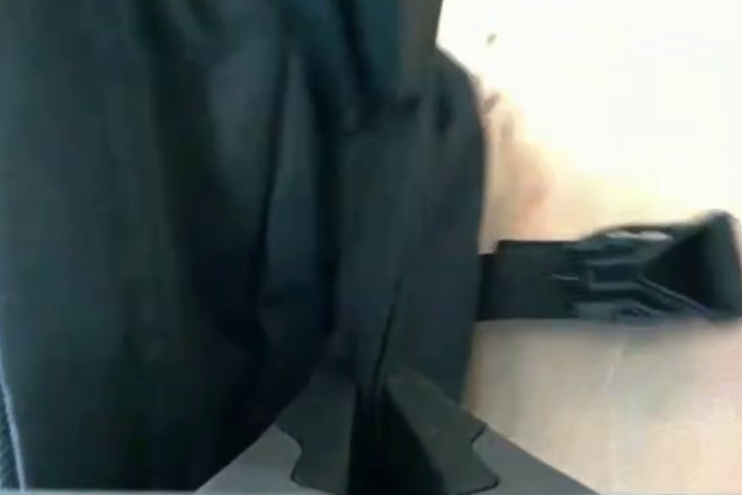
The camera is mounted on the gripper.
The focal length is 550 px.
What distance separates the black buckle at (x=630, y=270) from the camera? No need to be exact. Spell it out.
thirteen centimetres

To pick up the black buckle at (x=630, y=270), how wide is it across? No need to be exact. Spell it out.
two centimetres

